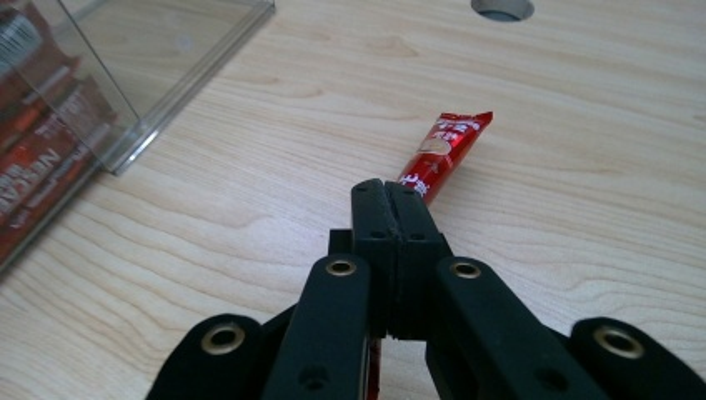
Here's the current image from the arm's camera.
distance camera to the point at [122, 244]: 17.6 centimetres
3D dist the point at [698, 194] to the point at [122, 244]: 29.3 centimetres
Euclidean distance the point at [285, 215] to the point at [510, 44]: 20.8 centimetres
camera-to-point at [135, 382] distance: 14.1 centimetres
